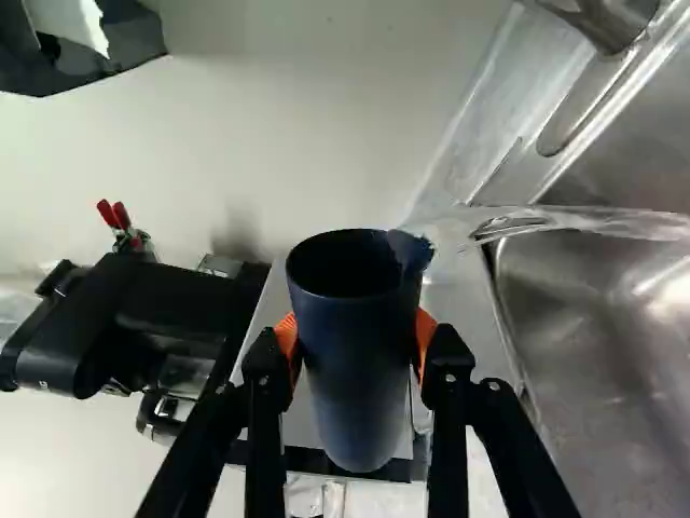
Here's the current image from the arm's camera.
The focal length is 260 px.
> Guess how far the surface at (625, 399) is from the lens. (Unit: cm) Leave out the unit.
24.8
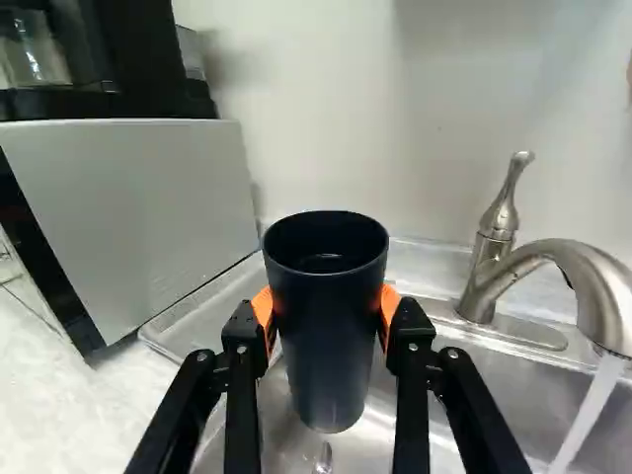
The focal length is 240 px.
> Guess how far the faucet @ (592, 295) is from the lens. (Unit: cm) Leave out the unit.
16.6
